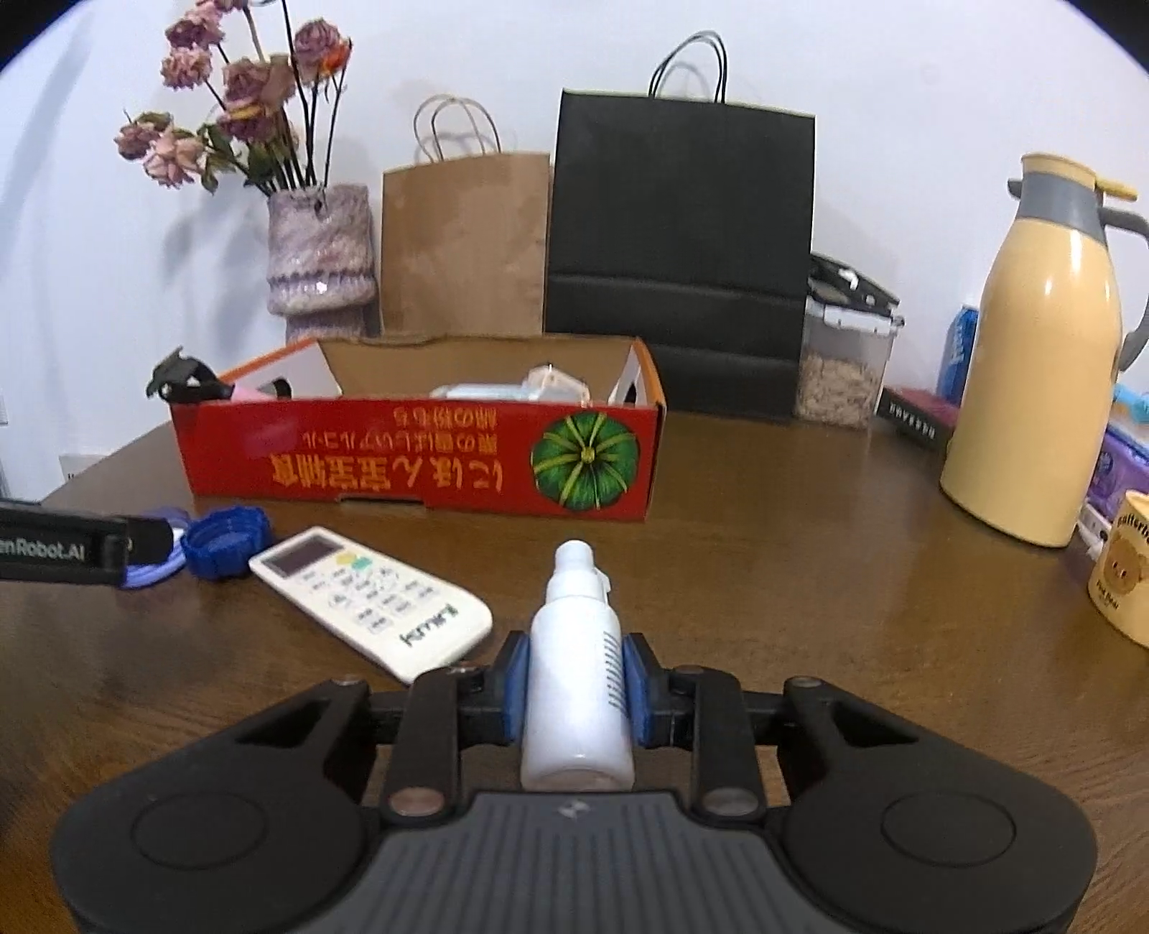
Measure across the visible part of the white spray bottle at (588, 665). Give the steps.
Actual size ≈ 2.3 cm
Edges: (528, 665), (623, 665)
Apparent size = 623 - 528 = 95 px
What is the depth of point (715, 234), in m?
0.434
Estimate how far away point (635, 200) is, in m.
0.432
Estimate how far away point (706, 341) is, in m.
0.479
